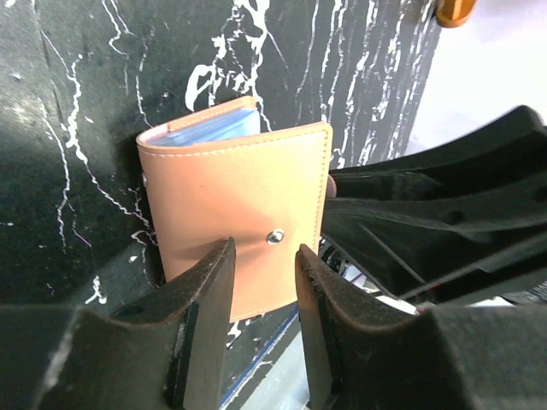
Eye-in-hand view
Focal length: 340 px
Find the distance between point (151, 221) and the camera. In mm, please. 152
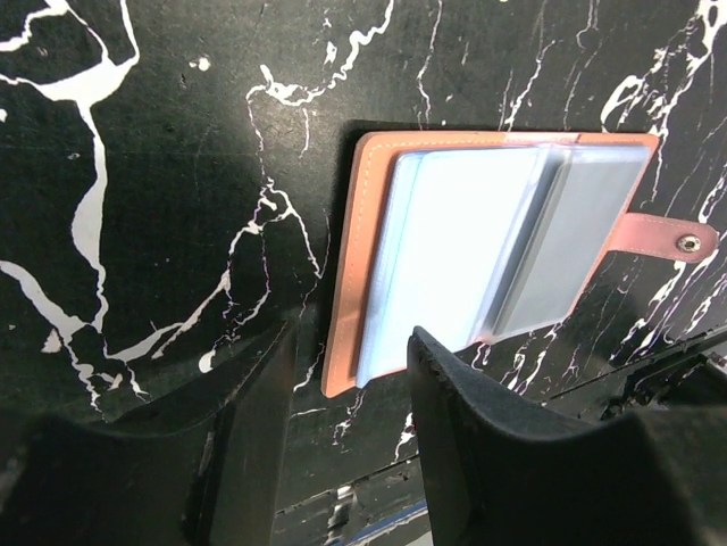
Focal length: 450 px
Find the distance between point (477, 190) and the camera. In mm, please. 154
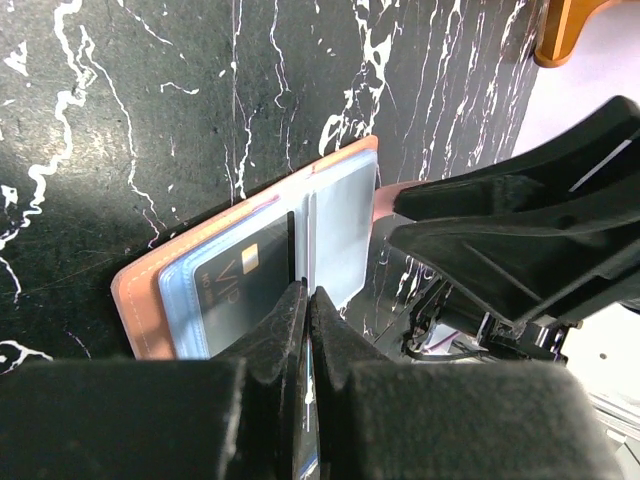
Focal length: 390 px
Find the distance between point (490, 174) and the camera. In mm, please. 206
